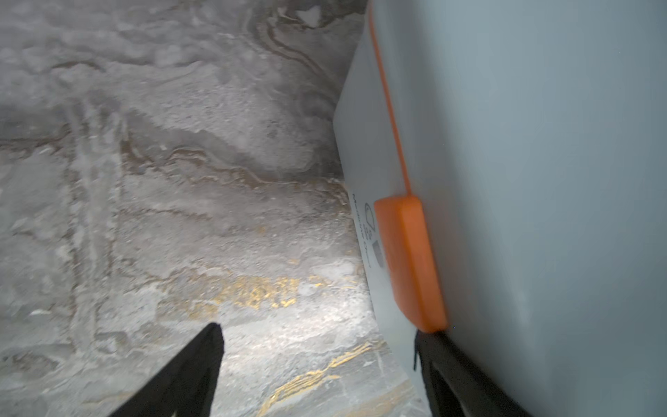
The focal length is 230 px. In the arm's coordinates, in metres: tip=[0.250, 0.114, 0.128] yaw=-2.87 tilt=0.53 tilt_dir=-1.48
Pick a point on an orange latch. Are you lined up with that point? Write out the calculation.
Orange latch: at (408, 259)
Spot straight below the gripper: (310, 272)
Error right in the picture ≈ 0.027 m
Error up in the picture ≈ 0.032 m
Picture right, in the arm's axes = (cos(yaw), sin(yaw)) = (cos(-2.87), sin(-2.87)) = (-0.963, -0.268)
Picture up, in the arm's axes = (-sin(yaw), cos(yaw)) = (0.268, -0.963)
Move = error right × picture right + error up × picture up = 0.027 × (-0.963, -0.268) + 0.032 × (0.268, -0.963) = (-0.017, -0.038) m
New position = tip + move = (0.250, 0.114) + (-0.017, -0.038) = (0.233, 0.076) m
Length of the move = √((-0.017)² + (-0.038)²) = 0.042 m
Lined up (within 0.02 m)? 0.042 ≥ 0.02, so no
